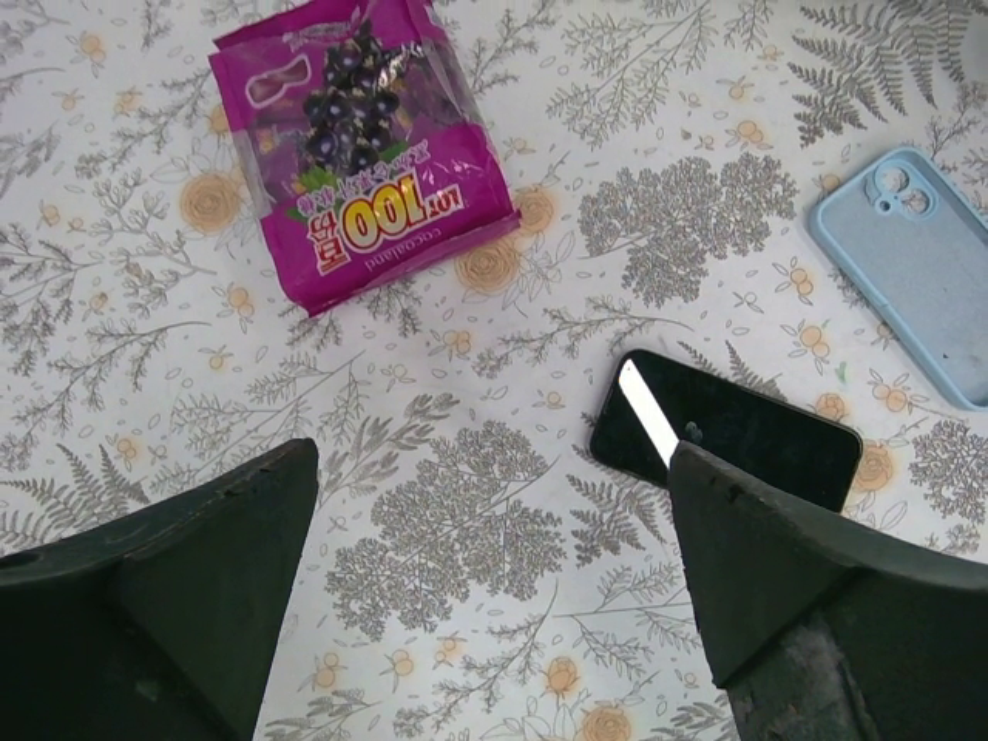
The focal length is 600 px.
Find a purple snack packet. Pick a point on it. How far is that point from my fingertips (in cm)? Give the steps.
Where the fingertips would meet: at (488, 454), depth ≈ 14.9 cm
Purple snack packet: at (375, 181), depth ≈ 29.8 cm
Ahead = object depth − fingertip depth = 29.8 − 14.9 = 14.9 cm
Right of the fingertips ≈ -5.8 cm
Down from the fingertips ≈ -11.6 cm
Distance = √(ahead² + right² + down²) = √(14.9² + (-5.8)² + (-11.6)²) = 19.8 cm
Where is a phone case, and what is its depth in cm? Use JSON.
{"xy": [900, 230], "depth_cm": 35.2}
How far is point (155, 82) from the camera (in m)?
0.391
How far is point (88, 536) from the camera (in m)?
0.085
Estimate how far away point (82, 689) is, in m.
0.067
